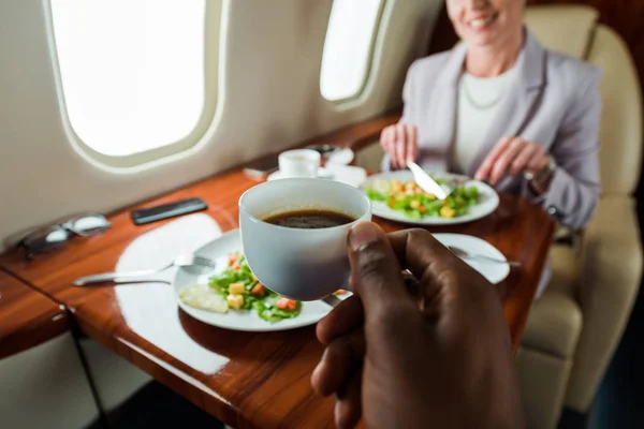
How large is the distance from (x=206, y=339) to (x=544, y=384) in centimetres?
112

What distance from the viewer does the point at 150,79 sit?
1142 mm

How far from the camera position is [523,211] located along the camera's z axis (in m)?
1.01

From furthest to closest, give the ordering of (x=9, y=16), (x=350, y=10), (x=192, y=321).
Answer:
(x=350, y=10) > (x=9, y=16) > (x=192, y=321)

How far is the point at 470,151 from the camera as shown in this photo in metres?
1.40

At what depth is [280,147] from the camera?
5.01 ft

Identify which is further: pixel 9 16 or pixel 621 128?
pixel 621 128

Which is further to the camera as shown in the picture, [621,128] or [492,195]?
[621,128]

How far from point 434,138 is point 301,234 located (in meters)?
1.11

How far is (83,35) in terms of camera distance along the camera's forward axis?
942 mm

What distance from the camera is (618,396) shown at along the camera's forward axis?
1619 millimetres

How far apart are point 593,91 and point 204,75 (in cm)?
101

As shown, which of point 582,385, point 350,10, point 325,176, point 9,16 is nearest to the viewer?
point 9,16

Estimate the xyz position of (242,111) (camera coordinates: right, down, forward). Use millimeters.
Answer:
(-221, -287, 1299)

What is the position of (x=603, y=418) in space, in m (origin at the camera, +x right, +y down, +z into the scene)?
(0.91, 0.66, 1.51)

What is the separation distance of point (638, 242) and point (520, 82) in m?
0.53

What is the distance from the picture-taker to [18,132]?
825 millimetres

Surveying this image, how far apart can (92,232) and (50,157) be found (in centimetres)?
16

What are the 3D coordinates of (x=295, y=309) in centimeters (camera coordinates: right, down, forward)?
(-3, 12, 62)

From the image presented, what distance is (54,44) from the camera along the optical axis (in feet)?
2.72

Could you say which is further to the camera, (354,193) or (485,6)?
(485,6)

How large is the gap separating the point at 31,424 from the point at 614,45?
6.33 ft

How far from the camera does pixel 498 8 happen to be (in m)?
1.17
